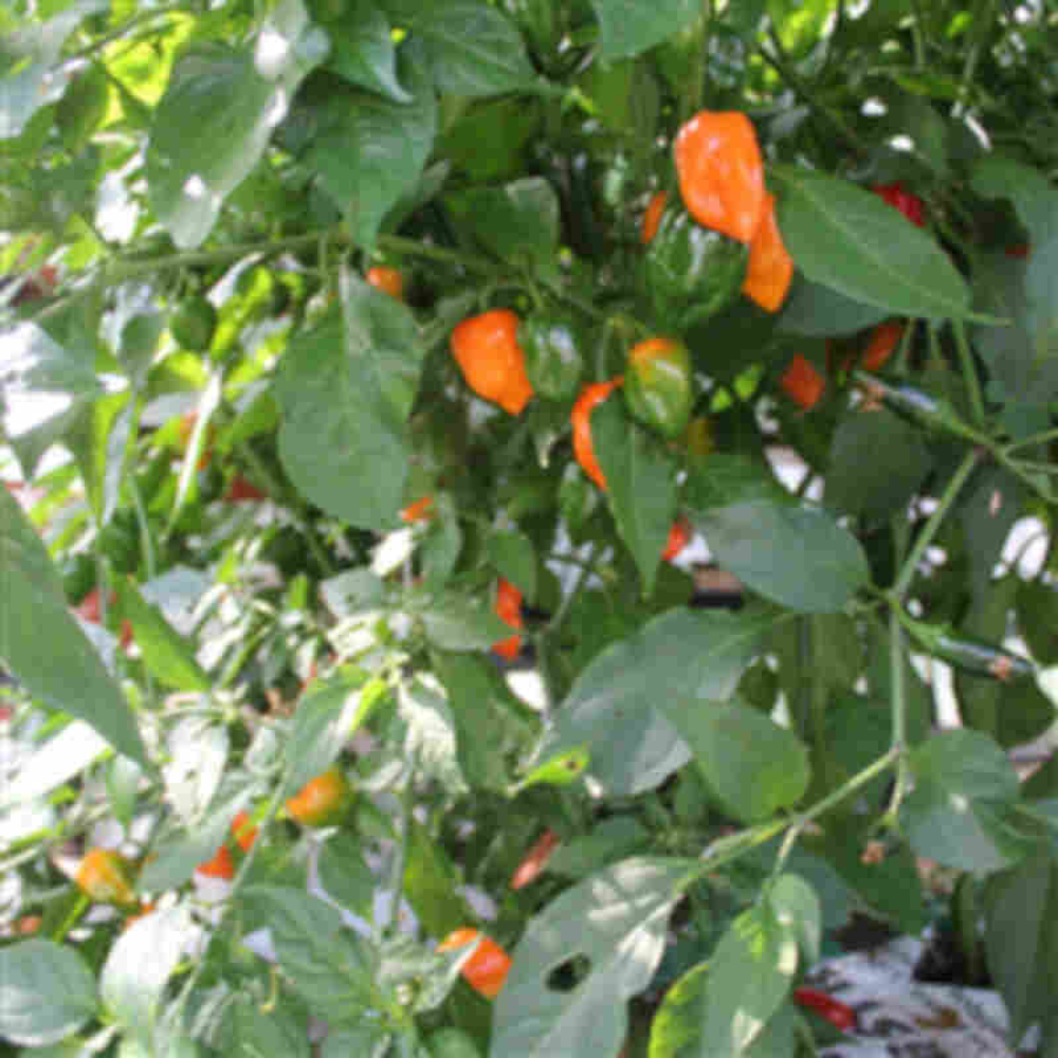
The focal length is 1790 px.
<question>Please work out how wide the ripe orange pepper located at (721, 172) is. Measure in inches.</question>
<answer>Roughly 1.1 inches.</answer>
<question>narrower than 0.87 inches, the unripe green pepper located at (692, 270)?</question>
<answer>No.</answer>
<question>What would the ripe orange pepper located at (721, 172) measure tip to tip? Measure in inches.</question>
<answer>Roughly 1.7 inches.</answer>
